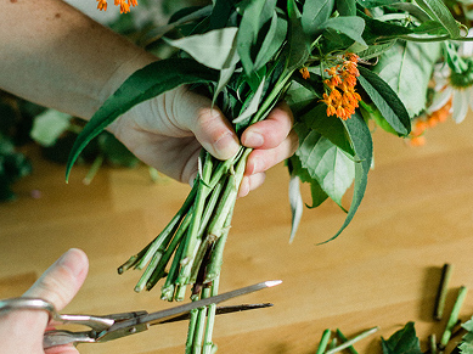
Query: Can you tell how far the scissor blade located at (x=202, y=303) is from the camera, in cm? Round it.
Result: Its depth is about 60 centimeters.
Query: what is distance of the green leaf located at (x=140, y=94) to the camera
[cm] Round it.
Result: About 57 centimeters.
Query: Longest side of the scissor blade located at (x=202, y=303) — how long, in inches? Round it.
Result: Probably 4 inches.
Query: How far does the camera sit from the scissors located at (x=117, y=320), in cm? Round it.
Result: Depth: 60 centimeters.
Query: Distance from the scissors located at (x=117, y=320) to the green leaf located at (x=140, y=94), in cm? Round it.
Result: About 14 centimeters apart.
